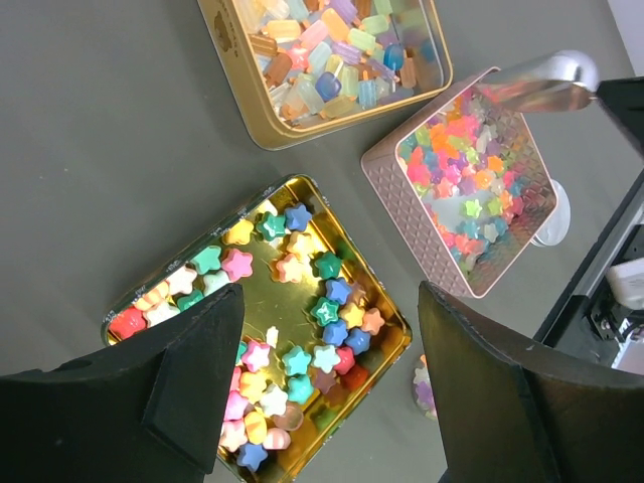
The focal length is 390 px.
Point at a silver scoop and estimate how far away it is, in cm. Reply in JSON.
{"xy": [559, 81], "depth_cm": 31.7}
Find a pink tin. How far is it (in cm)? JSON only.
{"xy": [404, 196], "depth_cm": 34.8}
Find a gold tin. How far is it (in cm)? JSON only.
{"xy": [276, 304], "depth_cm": 32.1}
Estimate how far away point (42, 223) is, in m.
0.252
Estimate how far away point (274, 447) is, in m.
0.300
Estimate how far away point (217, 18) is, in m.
0.285
